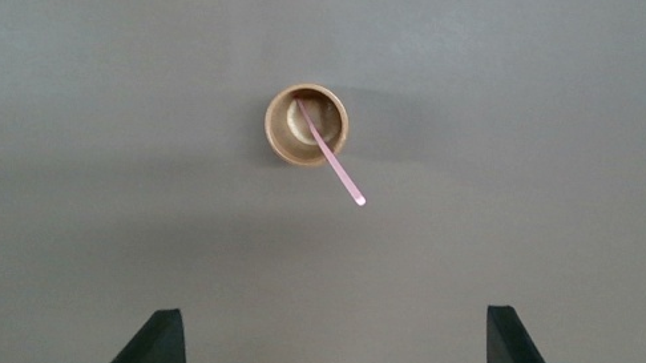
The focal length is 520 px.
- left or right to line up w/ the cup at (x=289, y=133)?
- Left
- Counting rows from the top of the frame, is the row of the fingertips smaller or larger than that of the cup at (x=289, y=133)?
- Larger
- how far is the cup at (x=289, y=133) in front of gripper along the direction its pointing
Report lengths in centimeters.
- 42.7 cm
